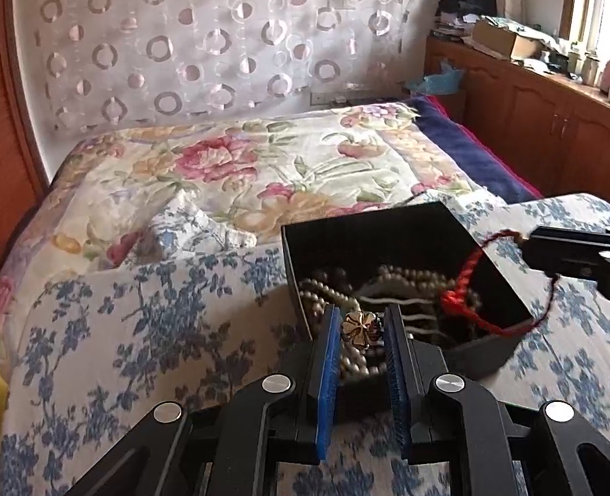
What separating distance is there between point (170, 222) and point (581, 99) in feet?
4.890

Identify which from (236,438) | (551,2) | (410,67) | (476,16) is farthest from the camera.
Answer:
(410,67)

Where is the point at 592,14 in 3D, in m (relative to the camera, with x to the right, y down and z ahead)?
(1.489, -1.256, 1.124)

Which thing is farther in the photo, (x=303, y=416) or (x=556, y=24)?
(x=556, y=24)

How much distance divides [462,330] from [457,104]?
1.841m

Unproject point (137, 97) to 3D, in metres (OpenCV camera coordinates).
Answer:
(-0.980, -0.815, 1.741)

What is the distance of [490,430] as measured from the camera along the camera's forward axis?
0.059 meters

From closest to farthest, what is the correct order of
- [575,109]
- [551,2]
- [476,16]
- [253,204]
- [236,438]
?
1. [236,438]
2. [253,204]
3. [575,109]
4. [551,2]
5. [476,16]

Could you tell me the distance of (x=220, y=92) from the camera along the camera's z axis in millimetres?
1861

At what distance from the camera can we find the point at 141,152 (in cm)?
112.9

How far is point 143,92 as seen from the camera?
173.2cm

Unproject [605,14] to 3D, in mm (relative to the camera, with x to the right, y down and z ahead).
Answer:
(1526, -1233, 1060)

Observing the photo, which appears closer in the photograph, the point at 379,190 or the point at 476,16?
the point at 379,190

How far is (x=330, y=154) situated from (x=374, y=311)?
91.2 centimetres

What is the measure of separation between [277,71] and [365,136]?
101.0 centimetres

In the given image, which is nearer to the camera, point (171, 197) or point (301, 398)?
point (301, 398)

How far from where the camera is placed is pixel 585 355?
0.666ft

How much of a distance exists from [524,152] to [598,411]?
1.587 meters

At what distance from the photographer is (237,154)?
3.618 feet

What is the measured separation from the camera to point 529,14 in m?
1.441

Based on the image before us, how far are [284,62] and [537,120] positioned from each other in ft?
4.544

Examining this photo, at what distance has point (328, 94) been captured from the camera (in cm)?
200.3

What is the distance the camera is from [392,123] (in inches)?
49.33
